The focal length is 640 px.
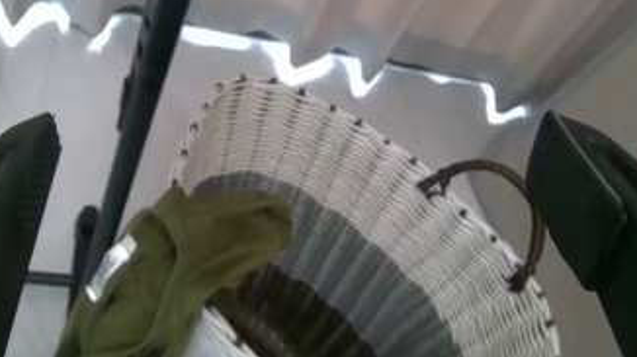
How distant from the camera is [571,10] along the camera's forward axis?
4.835ft

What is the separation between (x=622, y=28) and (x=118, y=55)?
1.07 meters

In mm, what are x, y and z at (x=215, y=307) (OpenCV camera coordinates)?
(-80, 99, 485)

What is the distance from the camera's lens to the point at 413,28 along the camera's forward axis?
1468mm

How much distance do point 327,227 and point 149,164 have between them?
44.9 cm

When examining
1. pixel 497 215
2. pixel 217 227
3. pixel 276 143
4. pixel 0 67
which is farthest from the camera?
pixel 497 215

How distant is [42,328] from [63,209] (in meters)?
0.21

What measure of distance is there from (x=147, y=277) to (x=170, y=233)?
4.1 cm

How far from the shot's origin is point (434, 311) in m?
0.78

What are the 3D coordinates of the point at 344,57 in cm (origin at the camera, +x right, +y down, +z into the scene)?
(5.5, -28.1, 148.5)

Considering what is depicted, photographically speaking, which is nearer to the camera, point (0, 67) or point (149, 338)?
point (149, 338)

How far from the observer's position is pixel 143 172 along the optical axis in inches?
43.95

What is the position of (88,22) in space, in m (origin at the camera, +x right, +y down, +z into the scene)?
(-0.459, -0.310, 1.210)

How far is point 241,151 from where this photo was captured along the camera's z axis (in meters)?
0.78

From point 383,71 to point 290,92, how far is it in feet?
2.81

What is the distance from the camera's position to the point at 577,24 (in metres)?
1.49

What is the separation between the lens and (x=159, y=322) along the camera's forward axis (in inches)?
18.08

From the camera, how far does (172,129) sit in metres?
1.20

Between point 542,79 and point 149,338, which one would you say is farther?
point 542,79

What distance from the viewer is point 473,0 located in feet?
4.69

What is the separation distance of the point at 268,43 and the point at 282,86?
0.73m

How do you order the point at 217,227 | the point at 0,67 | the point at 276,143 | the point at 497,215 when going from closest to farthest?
the point at 217,227 < the point at 276,143 < the point at 0,67 < the point at 497,215

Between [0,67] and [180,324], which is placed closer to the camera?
[180,324]
